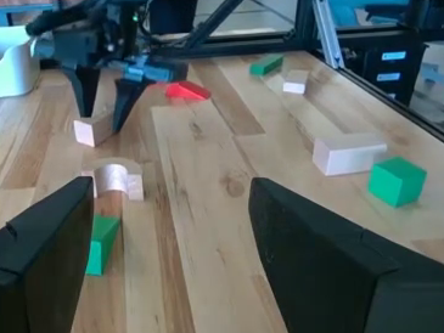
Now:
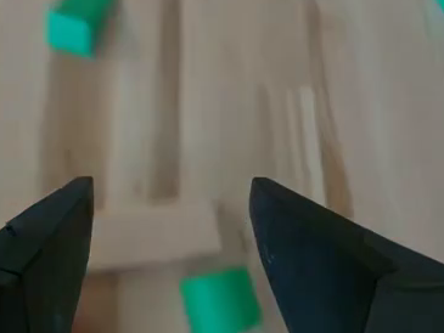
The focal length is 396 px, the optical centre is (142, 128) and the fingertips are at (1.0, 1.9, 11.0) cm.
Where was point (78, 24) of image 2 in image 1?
[95, 244]
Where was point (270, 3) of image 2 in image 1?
[245, 216]
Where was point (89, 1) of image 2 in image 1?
[101, 229]
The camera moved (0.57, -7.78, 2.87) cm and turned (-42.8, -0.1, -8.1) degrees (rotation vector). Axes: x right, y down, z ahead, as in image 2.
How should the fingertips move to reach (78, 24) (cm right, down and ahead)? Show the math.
Match in image 1: (95, 244)
Lens distortion: small
Without the rotation = (95, 244) rotated by (42.8, 0.1, 8.1) degrees = (98, -77)
Parallax in y = -77 - 24 = -101 px
Pixels from centre = -77 - 128 = -205 px
Depth = (focal length * move down - pixels from centre * move ahead) / parallax = (396 * (-7.78) - (-205) * 2.87) / (-101) = (-3080.88 - (-588.35)) / (-101) = -2492.53 / (-101) = 24.7 cm
Right of the camera = (x - centre x) * depth / focal length = (78 - 142) * 24.7 / 396 = -4.0 cm
Down from the camera = (y - centre y) * depth / focal length = (24 - 128) * 24.7 / 396 = -6.5 cm
Offset = (right, down, depth) - fingertips = (-4.0, -6.5, 24.7) - (1.0, 1.9, 11.0) = (-5.0, -8.4, 13.7) cm
Between the fingers? no
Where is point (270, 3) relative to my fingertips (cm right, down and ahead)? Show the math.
Match in image 1: (245, 216)
Lens distortion: small
Without the rotation = (245, 216) rotated by (42.8, 0.1, 8.1) degrees = (266, -85)
Parallax in y = -85 - 3 = -88 px
Pixels from centre = -85 - 128 = -213 px
Depth = (focal length * move down - pixels from centre * move ahead) / parallax = (396 * (-7.78) - (-213) * 2.87) / (-88) = (-3080.88 - (-611.31)) / (-88) = -2469.57 / (-88) = 28.1 cm
Right of the camera = (x - centre x) * depth / focal length = (270 - 142) * 28.1 / 396 = 9.1 cm
Down from the camera = (y - centre y) * depth / focal length = (3 - 128) * 28.1 / 396 = -8.9 cm
Offset = (right, down, depth) - fingertips = (9.1, -8.9, 28.1) - (1.0, 1.9, 11.0) = (8.1, -10.8, 17.1) cm
Between the fingers? no
